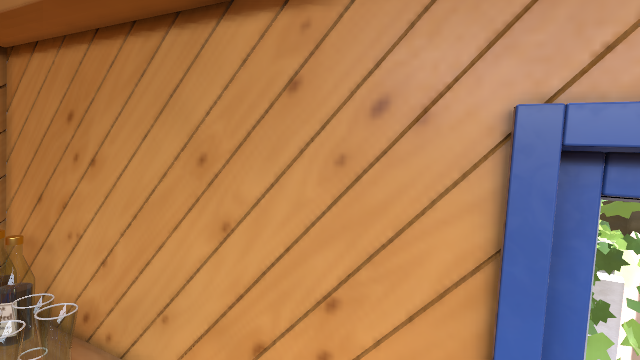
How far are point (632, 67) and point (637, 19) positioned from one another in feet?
0.156

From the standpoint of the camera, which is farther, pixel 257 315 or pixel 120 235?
pixel 120 235

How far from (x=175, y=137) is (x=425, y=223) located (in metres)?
0.470

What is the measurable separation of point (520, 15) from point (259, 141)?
1.259 feet

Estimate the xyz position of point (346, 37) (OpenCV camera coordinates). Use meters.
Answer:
(0.038, -0.202, 0.450)

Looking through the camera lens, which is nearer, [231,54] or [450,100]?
[450,100]

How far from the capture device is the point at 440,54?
398 mm

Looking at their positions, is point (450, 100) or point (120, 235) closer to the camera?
point (450, 100)

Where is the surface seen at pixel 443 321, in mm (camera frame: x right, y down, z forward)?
(157, 180, 404)

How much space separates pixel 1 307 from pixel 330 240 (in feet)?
2.457

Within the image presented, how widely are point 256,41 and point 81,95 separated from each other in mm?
487

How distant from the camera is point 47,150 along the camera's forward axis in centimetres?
78.8

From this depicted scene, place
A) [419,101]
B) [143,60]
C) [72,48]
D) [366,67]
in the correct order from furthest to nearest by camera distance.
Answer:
[72,48], [143,60], [366,67], [419,101]

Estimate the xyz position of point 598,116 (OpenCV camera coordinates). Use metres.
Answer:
(0.279, -0.064, 0.318)

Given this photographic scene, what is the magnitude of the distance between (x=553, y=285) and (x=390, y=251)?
0.192 meters

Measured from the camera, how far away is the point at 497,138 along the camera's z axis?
37.4cm

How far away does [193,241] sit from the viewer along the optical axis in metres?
0.586

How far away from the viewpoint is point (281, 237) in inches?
19.85

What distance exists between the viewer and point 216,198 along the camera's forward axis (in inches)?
22.03

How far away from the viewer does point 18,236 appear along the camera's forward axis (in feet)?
2.312

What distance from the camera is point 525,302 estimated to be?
34.9 cm

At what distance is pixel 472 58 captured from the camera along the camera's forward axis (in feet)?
1.256

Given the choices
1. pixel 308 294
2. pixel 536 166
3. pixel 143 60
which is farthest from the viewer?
pixel 143 60
